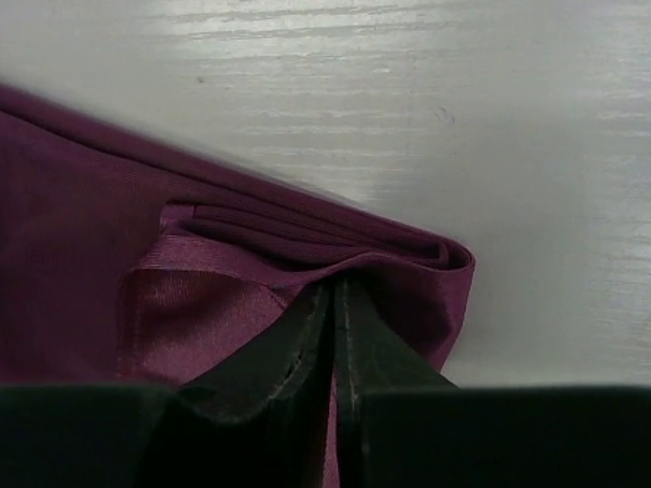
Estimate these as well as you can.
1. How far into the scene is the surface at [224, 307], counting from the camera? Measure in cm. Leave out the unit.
16.1
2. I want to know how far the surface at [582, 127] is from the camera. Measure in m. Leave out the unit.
0.124
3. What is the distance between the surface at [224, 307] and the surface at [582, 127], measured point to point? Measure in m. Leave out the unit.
0.102
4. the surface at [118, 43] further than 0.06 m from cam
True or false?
true
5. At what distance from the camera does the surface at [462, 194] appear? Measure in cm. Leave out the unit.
13.8
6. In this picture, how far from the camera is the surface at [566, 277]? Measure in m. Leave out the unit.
0.137
